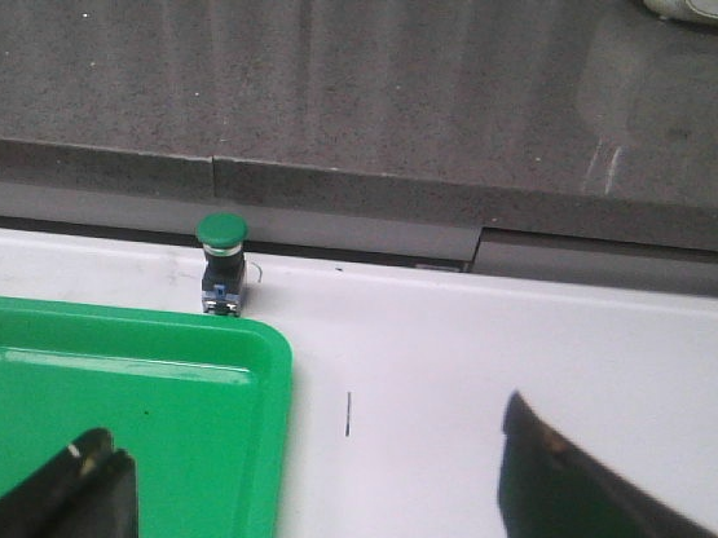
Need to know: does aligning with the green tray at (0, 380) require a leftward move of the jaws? Yes.
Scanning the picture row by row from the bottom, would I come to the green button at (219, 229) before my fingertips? No.
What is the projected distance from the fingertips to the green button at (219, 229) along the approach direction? Approximately 35.8 cm.
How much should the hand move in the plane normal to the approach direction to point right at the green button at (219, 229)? 6.5 cm to the left, 4.8 cm down.
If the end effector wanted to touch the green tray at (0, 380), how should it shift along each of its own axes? 21.2 cm to the left, 14.0 cm down, 29.5 cm forward.
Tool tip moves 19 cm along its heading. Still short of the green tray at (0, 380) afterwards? Yes.
